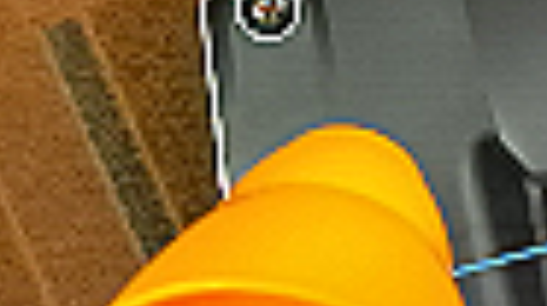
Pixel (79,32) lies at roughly 71.7 cm from the camera.
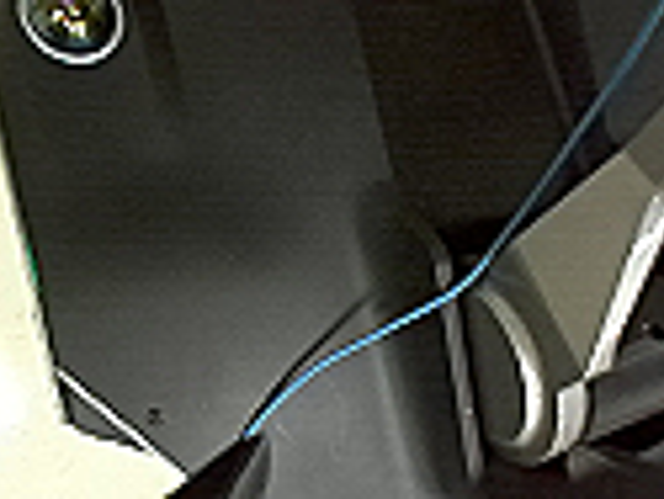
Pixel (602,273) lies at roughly 21.6 cm from the camera.
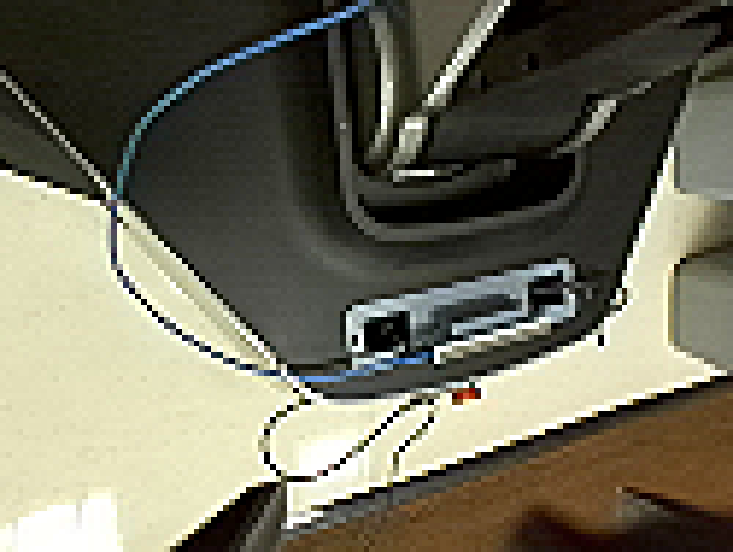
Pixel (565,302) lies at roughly 48.1 cm from the camera.
